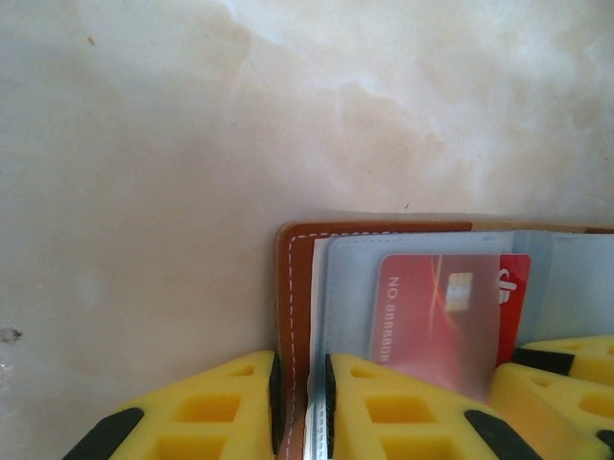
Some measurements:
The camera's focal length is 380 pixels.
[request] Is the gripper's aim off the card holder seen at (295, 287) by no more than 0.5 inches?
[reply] no
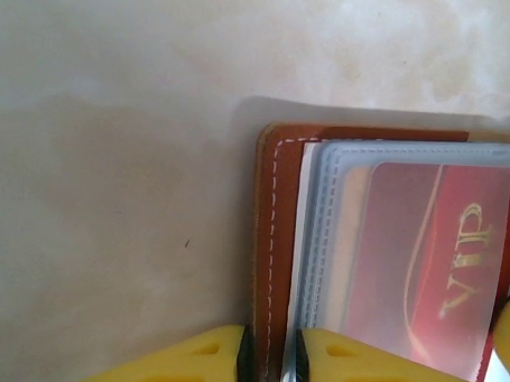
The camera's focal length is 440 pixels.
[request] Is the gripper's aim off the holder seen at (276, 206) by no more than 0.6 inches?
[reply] no
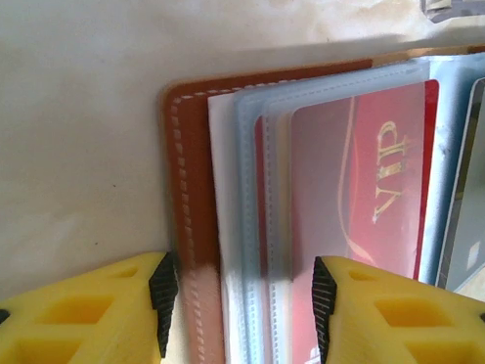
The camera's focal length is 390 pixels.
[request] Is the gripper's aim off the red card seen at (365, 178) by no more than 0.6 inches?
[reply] no
